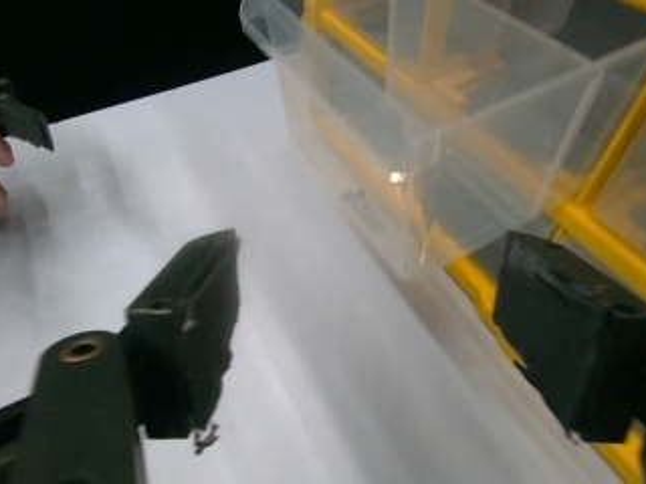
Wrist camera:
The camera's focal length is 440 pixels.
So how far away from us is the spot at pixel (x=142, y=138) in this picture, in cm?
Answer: 43.8
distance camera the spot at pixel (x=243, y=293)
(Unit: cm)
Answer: 32.1
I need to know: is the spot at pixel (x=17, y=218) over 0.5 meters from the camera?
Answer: No
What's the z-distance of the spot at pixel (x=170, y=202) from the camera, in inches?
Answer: 15.0
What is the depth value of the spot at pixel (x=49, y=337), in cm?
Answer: 30.2
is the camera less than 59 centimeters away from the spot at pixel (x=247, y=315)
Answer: Yes
